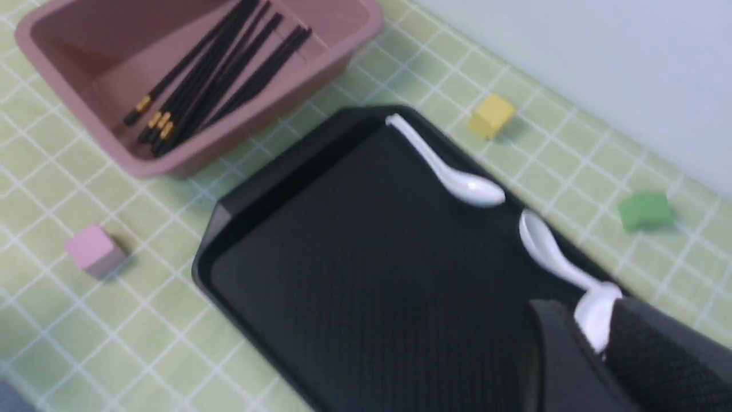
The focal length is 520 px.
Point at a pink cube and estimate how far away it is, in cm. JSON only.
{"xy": [91, 252], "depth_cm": 47.6}
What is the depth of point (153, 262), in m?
0.505
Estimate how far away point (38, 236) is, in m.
0.510
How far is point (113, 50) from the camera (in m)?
0.570
